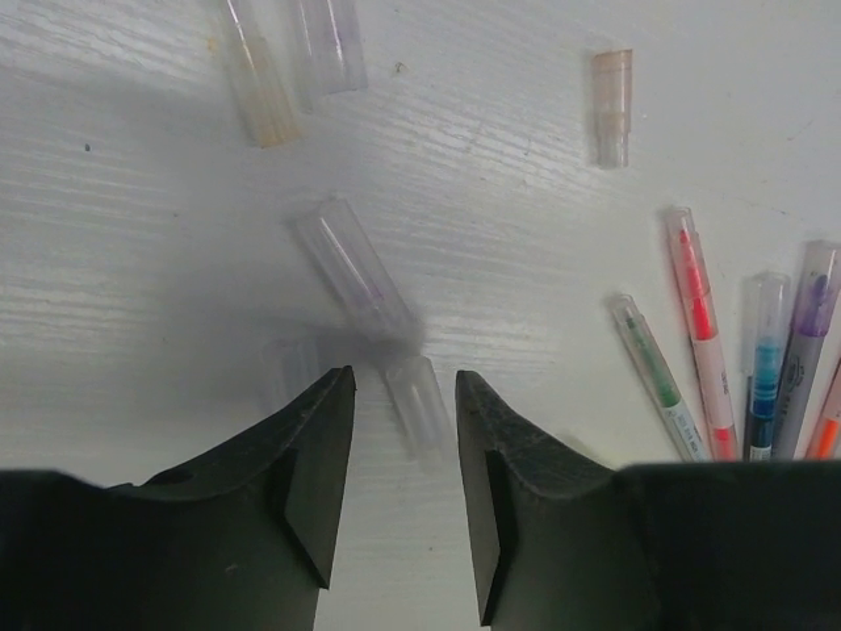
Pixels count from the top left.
* **the pen seen at (635,331) left/right of gripper:** Right.
* **the pen seen at (635,331) depth value:** 18.6 centimeters.
